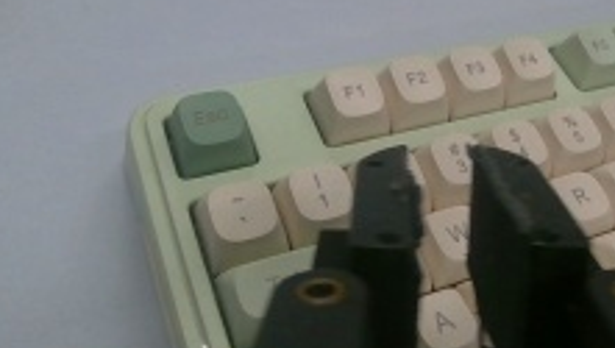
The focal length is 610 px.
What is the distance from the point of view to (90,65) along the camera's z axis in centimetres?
21.4

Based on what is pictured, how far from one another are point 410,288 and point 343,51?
16.4cm

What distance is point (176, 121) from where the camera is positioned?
0.492ft

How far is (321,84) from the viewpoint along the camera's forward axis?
0.526ft

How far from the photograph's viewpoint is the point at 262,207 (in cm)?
13.7

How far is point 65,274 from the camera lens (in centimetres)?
16.4

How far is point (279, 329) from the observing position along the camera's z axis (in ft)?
0.221

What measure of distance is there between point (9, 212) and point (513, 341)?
0.476 ft

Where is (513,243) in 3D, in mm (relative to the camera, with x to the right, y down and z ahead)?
(28, 9, 79)

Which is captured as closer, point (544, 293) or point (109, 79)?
point (544, 293)

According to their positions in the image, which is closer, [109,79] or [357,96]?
[357,96]

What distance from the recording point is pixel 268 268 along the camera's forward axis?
13.0 cm

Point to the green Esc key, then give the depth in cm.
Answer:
(210,132), 14.7 cm

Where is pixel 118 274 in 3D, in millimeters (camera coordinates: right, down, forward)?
(-49, 26, 165)

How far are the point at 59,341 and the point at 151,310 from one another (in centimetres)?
2.2

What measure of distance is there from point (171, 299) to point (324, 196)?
0.041 meters

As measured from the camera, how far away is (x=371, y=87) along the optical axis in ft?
0.525

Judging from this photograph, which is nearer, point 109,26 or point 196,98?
point 196,98
